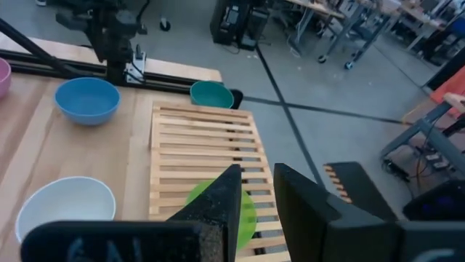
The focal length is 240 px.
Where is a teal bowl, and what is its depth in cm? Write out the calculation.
Position in the image: (211, 94)
Endpoints: (191, 91), (232, 96)
Size in pixels = √((232 − 191)² + (96 − 91)²) = 41 px
True size ≈ 14.8 cm
Depth = focal length × true size ÷ size in pixels = 240 × 14.8 ÷ 41 = 86.6 cm
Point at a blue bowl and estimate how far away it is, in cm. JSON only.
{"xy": [88, 97], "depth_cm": 66.1}
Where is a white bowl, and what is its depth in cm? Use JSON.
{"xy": [76, 199], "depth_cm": 48.2}
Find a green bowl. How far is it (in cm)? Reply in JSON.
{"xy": [248, 217], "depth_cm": 40.2}
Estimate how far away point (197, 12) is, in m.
3.520
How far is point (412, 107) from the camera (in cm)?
368.9
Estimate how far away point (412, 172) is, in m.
2.402
